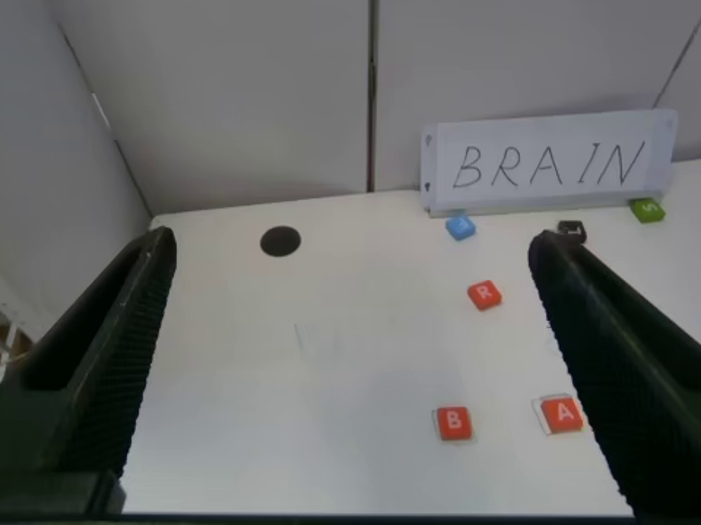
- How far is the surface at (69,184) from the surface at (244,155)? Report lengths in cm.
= 24.1
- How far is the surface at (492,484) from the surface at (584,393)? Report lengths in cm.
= 42.9
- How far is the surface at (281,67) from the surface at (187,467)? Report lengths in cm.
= 46.6
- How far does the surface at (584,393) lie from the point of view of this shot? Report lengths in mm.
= 101
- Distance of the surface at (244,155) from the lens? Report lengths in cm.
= 65.8
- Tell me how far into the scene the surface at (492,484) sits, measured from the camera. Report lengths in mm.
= 475
